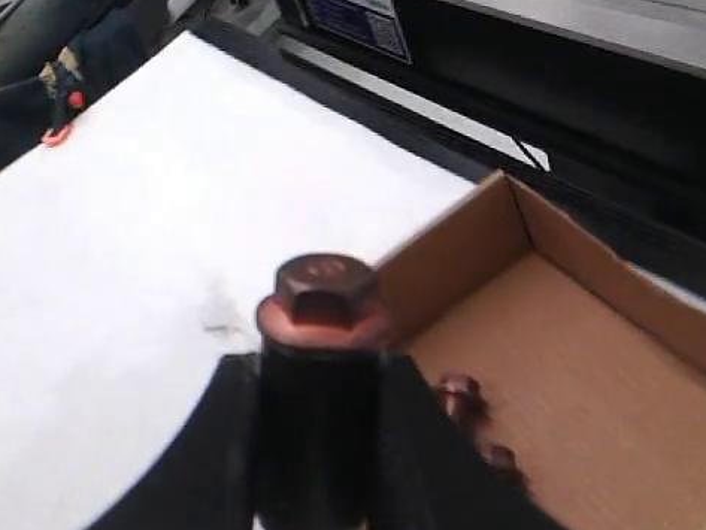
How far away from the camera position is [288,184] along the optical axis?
1.316ft

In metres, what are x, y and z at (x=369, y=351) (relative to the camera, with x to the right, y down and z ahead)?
(0.002, 0.012, 0.107)

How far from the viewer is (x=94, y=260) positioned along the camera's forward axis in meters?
0.423

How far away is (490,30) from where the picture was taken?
1.280 ft

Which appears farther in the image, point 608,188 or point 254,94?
point 254,94

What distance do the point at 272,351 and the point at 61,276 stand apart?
0.355 metres

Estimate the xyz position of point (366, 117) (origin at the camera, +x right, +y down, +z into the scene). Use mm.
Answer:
(8, -84, 411)

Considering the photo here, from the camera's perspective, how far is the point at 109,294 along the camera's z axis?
398mm

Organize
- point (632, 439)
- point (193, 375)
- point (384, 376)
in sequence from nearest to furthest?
point (384, 376) < point (632, 439) < point (193, 375)

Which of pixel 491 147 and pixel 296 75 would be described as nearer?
pixel 491 147

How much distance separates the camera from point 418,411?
10.4 cm

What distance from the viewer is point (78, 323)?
394mm

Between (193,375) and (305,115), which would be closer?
(193,375)

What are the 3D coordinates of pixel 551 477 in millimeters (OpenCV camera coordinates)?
(65, 70, 254)

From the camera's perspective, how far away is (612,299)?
0.281 meters

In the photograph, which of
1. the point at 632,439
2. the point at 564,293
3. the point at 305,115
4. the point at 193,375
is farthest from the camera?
the point at 305,115

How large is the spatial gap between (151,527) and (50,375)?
1.096 feet

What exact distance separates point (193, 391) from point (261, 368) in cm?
23.5

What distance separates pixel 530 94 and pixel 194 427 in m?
0.337

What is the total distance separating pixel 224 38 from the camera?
531 millimetres

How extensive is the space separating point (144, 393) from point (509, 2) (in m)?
0.264

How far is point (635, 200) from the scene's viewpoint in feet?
1.038

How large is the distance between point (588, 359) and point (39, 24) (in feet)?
3.412
